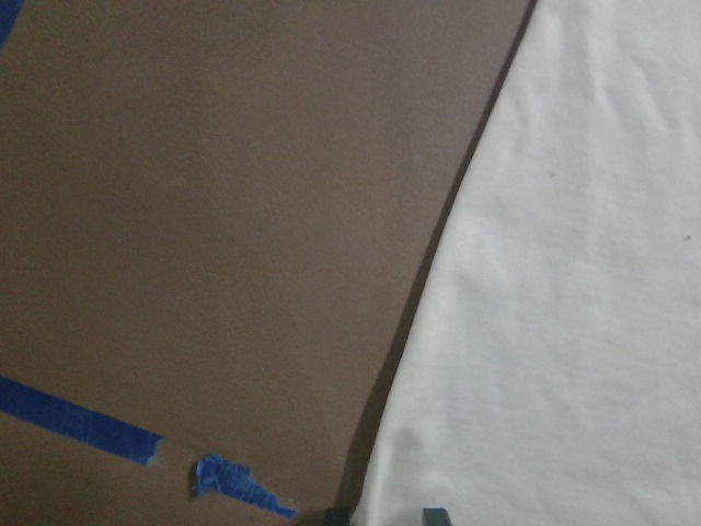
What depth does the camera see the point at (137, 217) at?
From the lens, the point at (137, 217) is about 0.155 metres away.
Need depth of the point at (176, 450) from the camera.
The distance from the camera to the point at (176, 450) is 0.155 metres.
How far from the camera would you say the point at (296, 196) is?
The camera sees the point at (296, 196) at a depth of 0.158 metres.
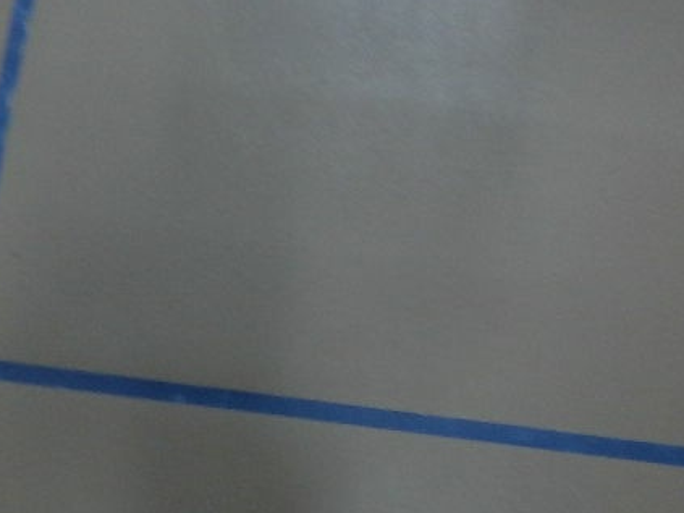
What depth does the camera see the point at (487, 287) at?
From the lens, the point at (487, 287) is about 0.374 metres away.
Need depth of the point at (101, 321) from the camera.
The distance from the camera to the point at (101, 321) is 0.371 metres.
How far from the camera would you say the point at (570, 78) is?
The camera sees the point at (570, 78) at a depth of 0.380 metres.
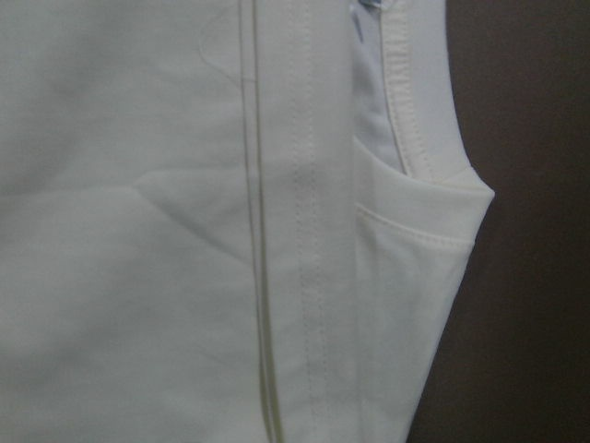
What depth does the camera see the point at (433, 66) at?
From the lens, the point at (433, 66) is about 0.174 metres away.
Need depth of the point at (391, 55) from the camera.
The distance from the camera to the point at (391, 55) is 0.171 metres.
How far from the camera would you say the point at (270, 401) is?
The camera sees the point at (270, 401) at a depth of 0.168 metres.
